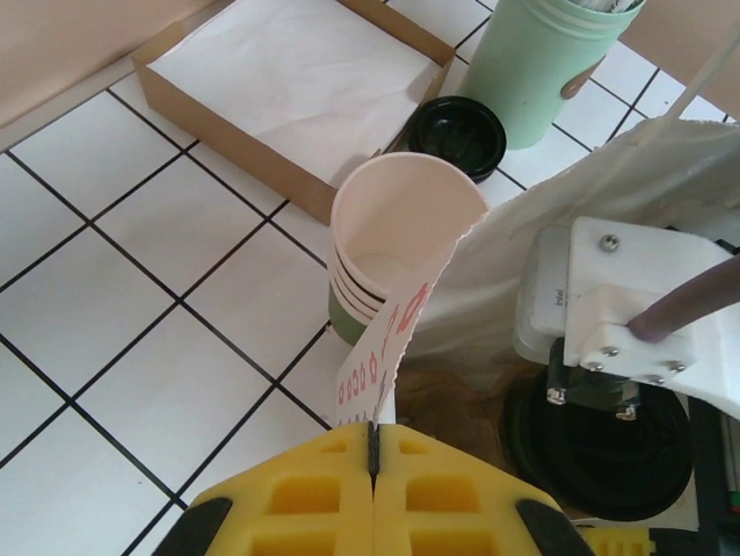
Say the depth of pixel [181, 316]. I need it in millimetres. About 352 millimetres
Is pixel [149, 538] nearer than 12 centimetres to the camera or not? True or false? False
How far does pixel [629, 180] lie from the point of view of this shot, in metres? About 0.143 metres
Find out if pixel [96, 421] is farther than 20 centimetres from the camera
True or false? True
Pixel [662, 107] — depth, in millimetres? About 550 millimetres
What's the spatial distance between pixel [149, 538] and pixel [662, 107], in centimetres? About 67.2 centimetres
